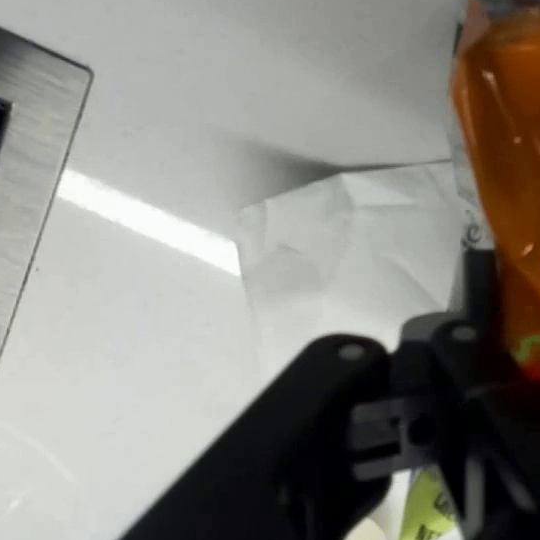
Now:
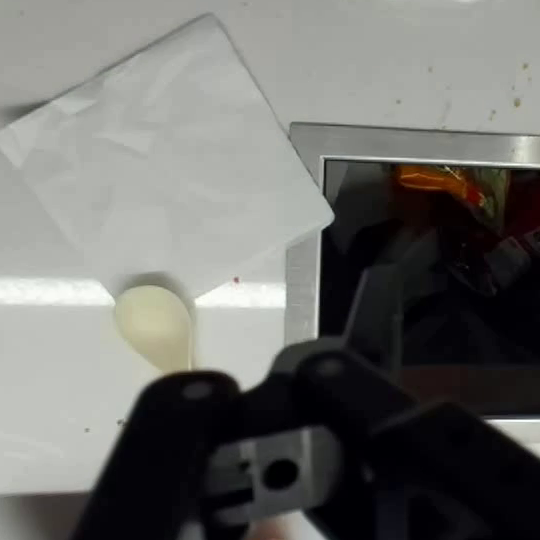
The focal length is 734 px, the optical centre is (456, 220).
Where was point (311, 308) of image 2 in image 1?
out of view
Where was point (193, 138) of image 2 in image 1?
hidden
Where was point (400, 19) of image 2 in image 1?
out of view
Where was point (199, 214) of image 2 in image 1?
hidden
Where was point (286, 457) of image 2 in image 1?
on the gripper
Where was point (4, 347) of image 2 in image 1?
[86, 492]
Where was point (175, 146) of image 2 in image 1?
hidden
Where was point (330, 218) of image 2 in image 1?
out of view
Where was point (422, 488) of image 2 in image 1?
on the gripper
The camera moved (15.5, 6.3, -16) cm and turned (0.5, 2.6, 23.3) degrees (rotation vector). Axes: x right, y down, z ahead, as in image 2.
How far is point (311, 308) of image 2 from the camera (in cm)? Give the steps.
Match in image 1: out of view, so can't triangulate
Estimated depth ≈ 40.6 cm
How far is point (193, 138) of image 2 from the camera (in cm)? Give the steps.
Match in image 1: hidden, so can't triangulate
Estimated depth ≈ 37.4 cm
